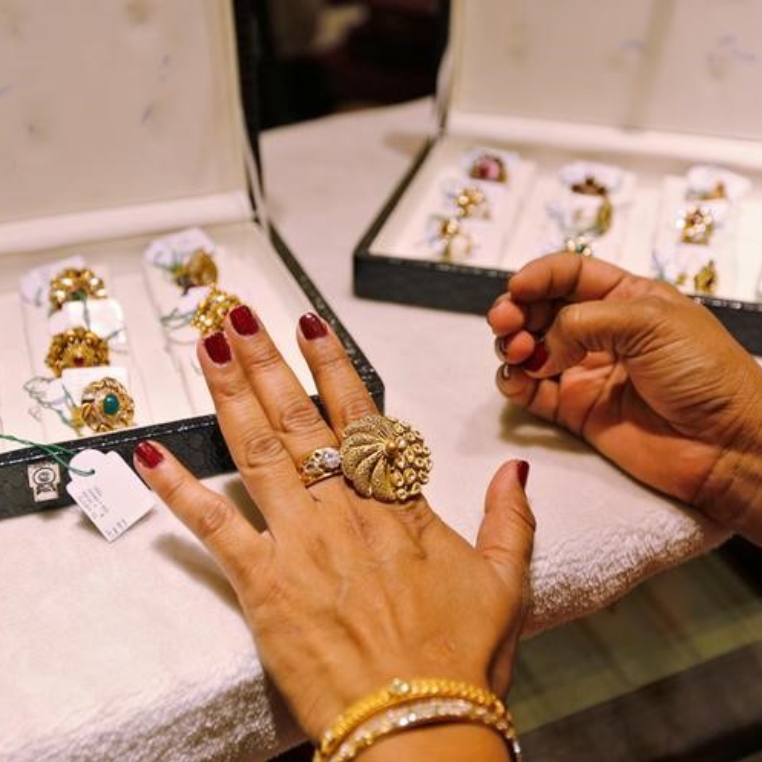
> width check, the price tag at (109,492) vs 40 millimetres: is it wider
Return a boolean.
False
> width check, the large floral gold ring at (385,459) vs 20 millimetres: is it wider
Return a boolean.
True
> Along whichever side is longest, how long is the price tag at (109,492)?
Around 33 millimetres.
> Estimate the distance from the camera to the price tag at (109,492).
Around 563 millimetres.
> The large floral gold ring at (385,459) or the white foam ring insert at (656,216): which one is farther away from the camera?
The white foam ring insert.
